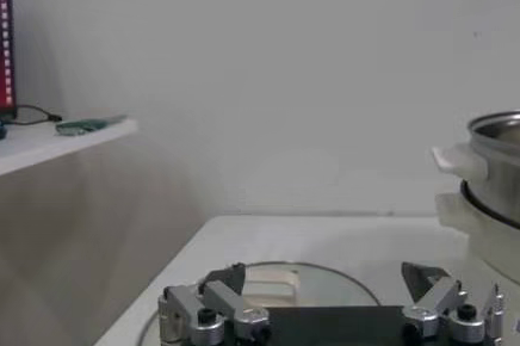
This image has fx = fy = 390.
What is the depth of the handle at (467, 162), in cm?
35.2
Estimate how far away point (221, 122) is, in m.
0.748
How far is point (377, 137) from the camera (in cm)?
71.7
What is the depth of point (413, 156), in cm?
71.9
